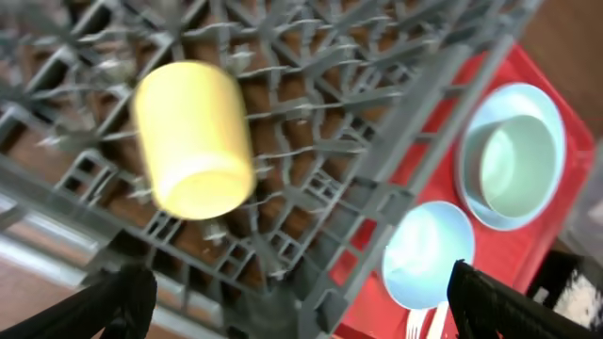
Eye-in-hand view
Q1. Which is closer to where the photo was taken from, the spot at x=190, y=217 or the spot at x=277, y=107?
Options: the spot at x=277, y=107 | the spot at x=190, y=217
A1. the spot at x=190, y=217

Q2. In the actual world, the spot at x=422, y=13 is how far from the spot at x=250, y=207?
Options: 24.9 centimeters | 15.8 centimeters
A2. 24.9 centimeters

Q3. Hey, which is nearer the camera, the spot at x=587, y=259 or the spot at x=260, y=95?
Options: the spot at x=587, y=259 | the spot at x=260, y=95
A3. the spot at x=260, y=95

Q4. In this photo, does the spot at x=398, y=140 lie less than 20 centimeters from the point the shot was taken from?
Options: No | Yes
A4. No

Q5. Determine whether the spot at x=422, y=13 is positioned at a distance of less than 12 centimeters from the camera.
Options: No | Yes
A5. No

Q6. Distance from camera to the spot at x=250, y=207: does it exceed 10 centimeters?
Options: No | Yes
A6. Yes

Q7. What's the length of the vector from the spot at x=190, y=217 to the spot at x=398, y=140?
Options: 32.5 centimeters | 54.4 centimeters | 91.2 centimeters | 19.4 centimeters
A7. 19.4 centimeters

